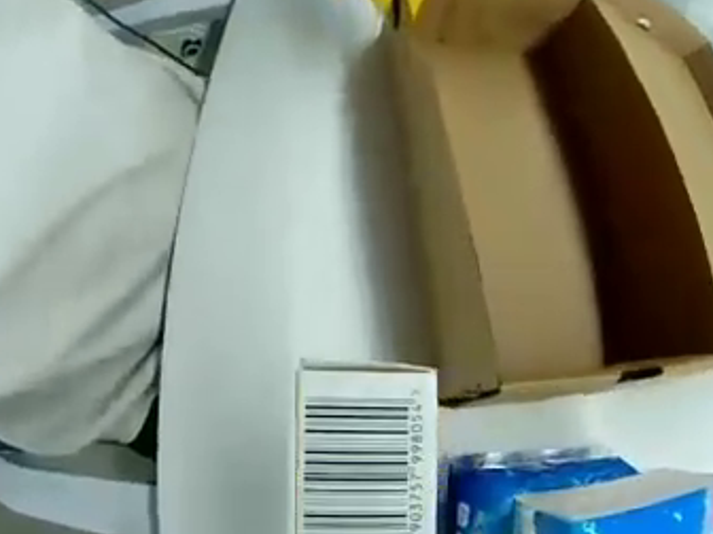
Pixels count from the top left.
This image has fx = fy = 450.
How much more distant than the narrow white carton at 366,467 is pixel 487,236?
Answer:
20.2 cm
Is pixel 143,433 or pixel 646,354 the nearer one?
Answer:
pixel 646,354
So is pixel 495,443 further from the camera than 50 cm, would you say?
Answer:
no
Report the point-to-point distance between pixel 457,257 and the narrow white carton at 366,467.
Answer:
14.1 cm
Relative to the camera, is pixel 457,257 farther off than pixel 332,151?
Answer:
no
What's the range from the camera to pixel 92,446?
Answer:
30.3 cm
